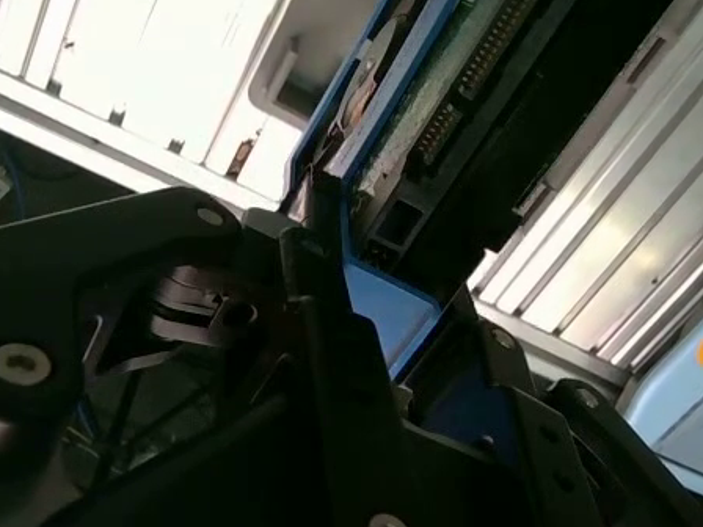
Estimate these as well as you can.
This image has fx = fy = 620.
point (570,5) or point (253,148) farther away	point (253,148)
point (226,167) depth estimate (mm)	408
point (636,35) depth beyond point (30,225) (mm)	24
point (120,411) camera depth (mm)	1282
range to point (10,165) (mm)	1231
